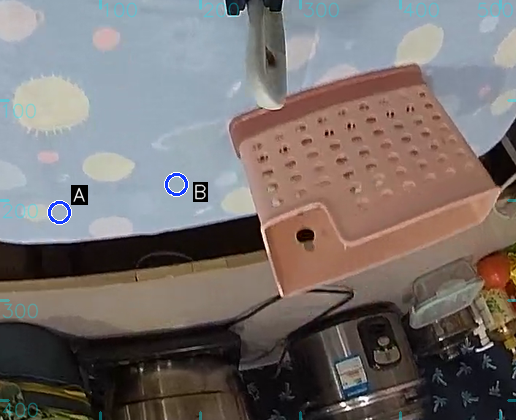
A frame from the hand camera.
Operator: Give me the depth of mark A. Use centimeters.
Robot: 44.6
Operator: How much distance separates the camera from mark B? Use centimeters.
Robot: 44.8
